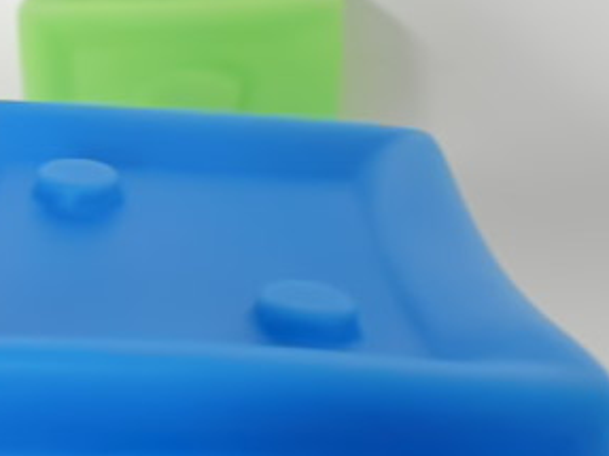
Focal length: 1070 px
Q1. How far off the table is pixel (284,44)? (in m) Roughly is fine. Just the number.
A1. 0.05

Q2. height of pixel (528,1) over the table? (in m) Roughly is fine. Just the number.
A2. 0.00

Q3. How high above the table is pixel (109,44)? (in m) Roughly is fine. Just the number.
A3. 0.05

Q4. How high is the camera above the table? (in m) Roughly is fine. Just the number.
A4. 0.23

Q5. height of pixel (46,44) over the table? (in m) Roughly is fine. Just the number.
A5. 0.05

